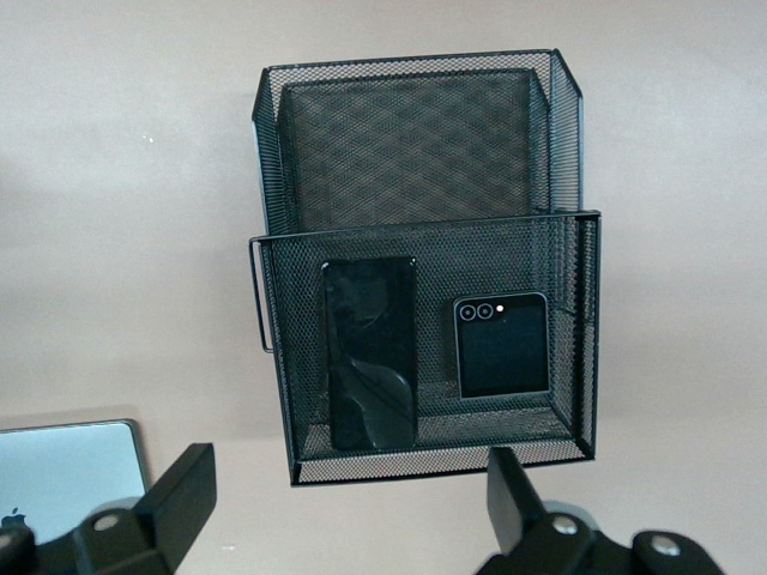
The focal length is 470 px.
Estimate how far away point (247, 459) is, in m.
0.528
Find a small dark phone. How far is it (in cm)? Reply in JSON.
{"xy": [368, 292], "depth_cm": 34.9}
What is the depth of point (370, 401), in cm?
36.6
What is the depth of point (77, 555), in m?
0.097
